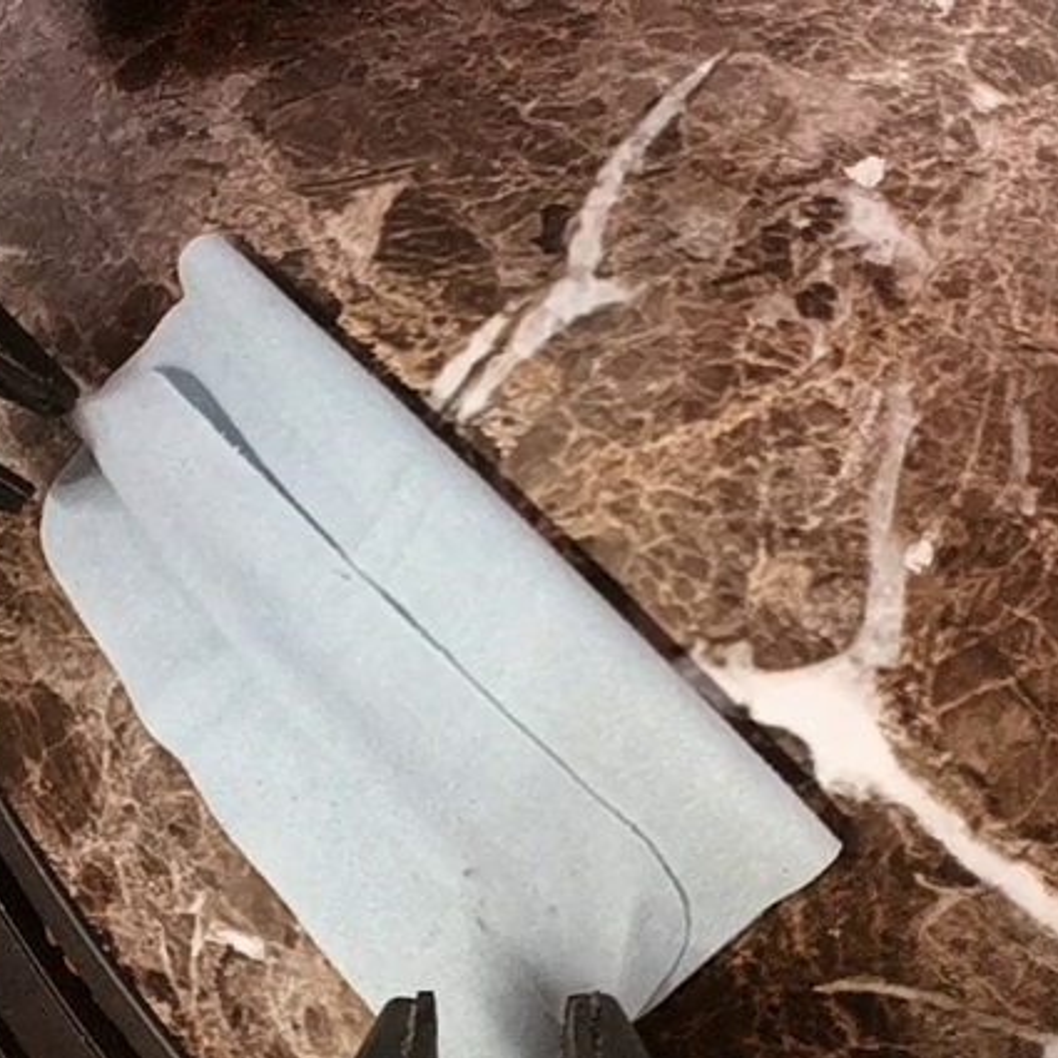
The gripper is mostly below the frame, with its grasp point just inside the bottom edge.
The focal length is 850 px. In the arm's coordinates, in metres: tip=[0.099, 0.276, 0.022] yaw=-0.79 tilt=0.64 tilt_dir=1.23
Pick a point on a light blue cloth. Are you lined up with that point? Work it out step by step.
Light blue cloth: at (484, 795)
Spot straight below the gripper: (529, 999)
Error right in the picture ~ -0.006 m
Error up in the picture ~ 0.028 m
Picture right, in the arm's axes = (cos(yaw), sin(yaw)) = (cos(-0.79), sin(-0.79)) = (0.704, -0.710)
Picture up, in the arm's axes = (-sin(yaw), cos(yaw)) = (0.710, 0.704)
Move = error right * picture right + error up * picture up = -0.006 * (0.704, -0.710) + 0.028 * (0.710, 0.704) = (0.016, 0.024) m
Goal = tip + move = (0.099, 0.276) + (0.016, 0.024) = (0.115, 0.300) m
Distance to move = sqrt(0.016**2 + 0.024**2) = 0.029 m
Lined up (within 0.02 m)? 0.029 >= 0.02, so no
